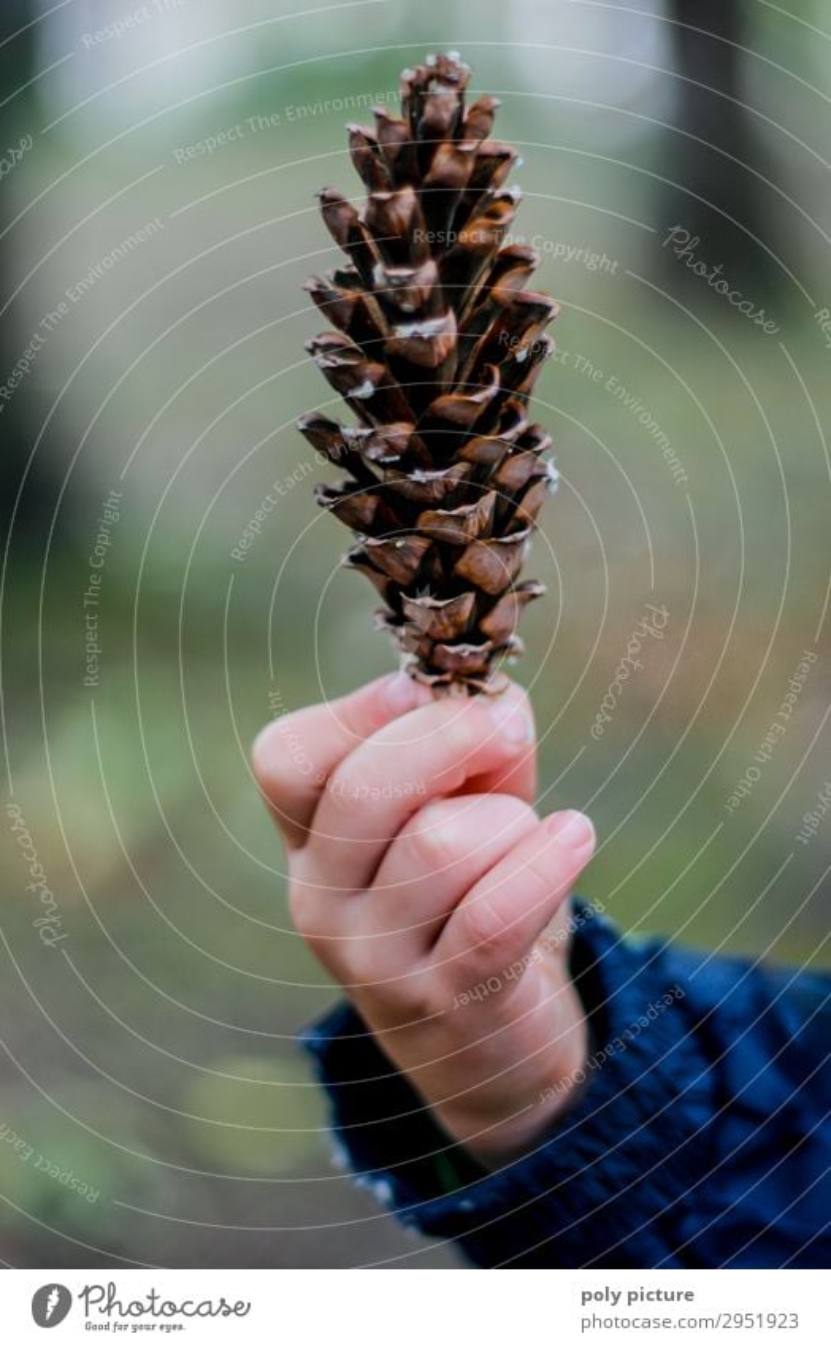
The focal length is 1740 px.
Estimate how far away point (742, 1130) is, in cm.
44.5
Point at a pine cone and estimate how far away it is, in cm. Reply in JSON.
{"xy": [436, 381], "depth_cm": 30.5}
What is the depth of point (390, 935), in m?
0.38
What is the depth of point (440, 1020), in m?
0.39
